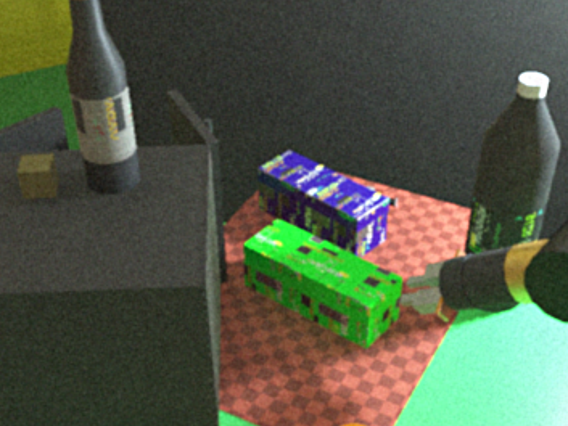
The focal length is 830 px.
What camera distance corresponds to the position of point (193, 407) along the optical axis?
899 millimetres

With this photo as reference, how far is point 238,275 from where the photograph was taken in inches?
45.86

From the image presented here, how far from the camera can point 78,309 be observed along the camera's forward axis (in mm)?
808

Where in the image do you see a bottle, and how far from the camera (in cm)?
[514,174], 97.7 cm

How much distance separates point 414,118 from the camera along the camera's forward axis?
1.528 m

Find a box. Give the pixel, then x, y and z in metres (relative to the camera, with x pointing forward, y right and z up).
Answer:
[322,282], at (1.041, 0.048, -0.087)

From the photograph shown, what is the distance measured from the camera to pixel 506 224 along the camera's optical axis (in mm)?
1017

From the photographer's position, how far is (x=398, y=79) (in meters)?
1.490

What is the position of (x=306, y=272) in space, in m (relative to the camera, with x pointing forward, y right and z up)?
(1.057, 0.028, -0.076)

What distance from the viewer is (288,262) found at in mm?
1073

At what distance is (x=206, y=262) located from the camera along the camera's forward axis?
83.4 cm
